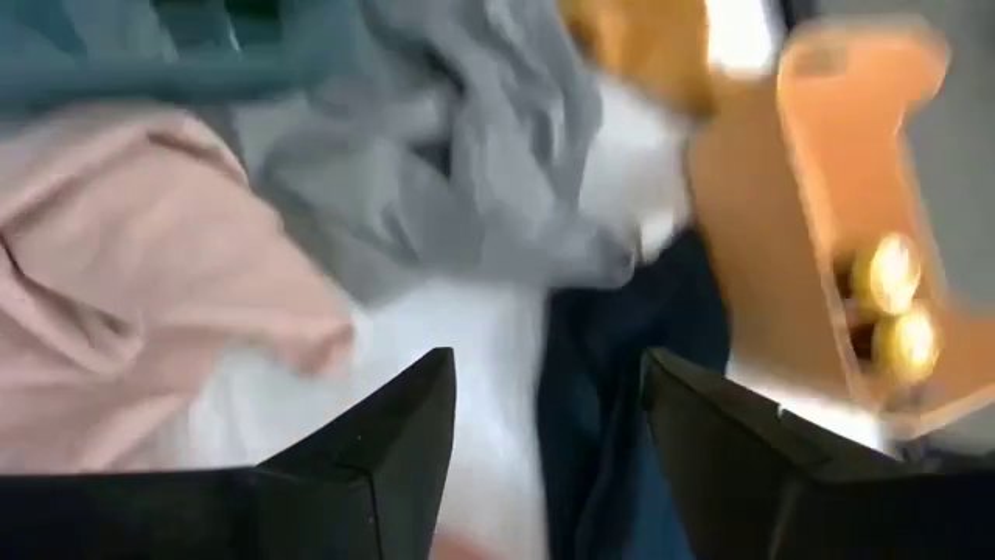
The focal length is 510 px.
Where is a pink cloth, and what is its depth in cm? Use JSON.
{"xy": [157, 273], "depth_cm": 25.7}
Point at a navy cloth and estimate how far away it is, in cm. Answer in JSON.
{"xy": [613, 520], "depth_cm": 34.0}
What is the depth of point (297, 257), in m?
0.302
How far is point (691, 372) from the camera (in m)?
0.089
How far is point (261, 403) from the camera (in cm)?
31.5
